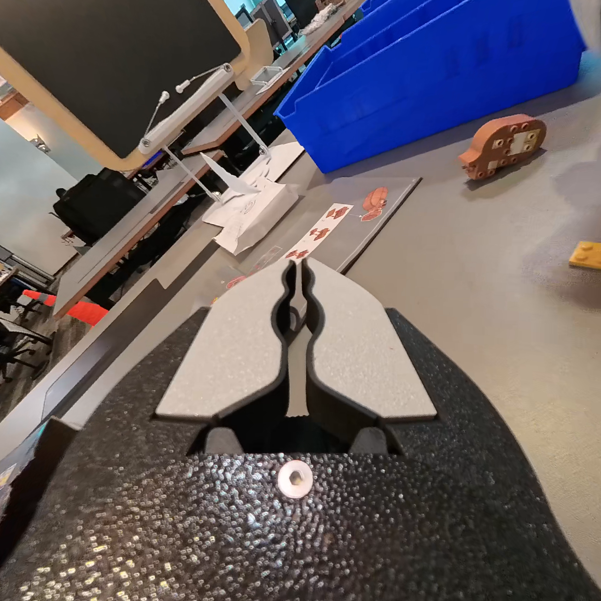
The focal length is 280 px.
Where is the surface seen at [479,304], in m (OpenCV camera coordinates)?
(0.113, 0.001, 0.181)

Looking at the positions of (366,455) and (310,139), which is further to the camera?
(310,139)

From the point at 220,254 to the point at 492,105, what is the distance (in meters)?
0.370

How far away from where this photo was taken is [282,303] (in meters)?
0.098

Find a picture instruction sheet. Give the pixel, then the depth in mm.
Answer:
(339, 225), 307 mm

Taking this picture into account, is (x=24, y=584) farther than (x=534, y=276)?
No

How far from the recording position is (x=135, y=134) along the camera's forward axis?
0.456 meters

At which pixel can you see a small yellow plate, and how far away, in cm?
[594, 256], 15.8 cm

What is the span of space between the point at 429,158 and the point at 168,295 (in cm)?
40.6

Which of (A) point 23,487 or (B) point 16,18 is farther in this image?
(B) point 16,18

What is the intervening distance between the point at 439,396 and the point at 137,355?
414 millimetres

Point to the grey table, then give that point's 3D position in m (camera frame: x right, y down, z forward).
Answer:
(456,313), at (0.100, 0.007, 0.185)

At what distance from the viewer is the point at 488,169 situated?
0.739 ft

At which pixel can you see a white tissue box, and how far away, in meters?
(254, 199), 0.408 meters

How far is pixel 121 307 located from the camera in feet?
1.782

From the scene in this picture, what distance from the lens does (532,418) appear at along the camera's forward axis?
13.8cm

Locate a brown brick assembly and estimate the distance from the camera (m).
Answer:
(504, 146), 0.214 m

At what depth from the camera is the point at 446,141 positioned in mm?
289

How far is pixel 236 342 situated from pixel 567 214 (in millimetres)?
225

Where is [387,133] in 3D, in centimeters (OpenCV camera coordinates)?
(9.9, -19.3, 31.7)

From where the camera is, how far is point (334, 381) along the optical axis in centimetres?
7.2

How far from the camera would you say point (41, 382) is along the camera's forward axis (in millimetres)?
532

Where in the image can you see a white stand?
(188, 108)
